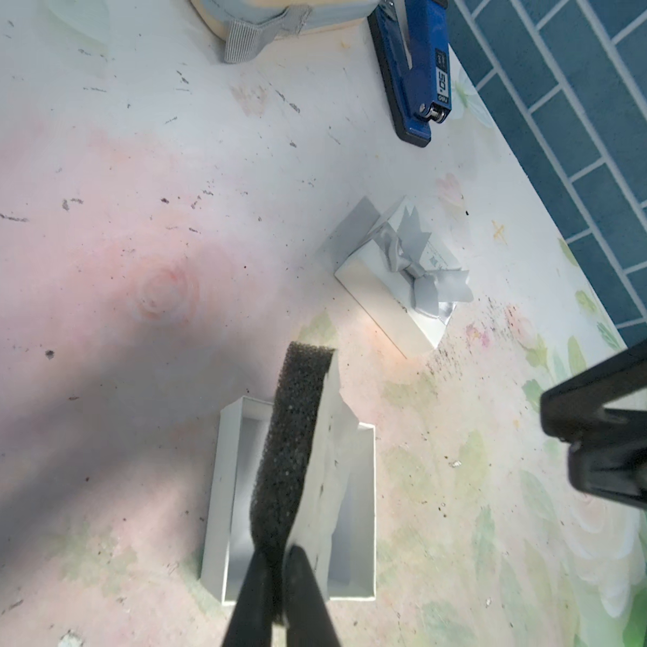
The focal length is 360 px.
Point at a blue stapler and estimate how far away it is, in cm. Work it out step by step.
Pixel: (417, 84)
Edges: (381, 74), (448, 71)
Size in pixels = √((448 - 381)² + (74 - 71)²) = 67 px
Physical size ≈ 5.4 cm
Distance = focal length · physical size / size in pixels = 360 · 5.4 / 67 = 29.0 cm
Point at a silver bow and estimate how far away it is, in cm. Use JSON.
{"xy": [439, 286], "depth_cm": 23.7}
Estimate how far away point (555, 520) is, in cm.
27.8
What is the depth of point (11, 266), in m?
0.15
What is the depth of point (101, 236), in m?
0.17
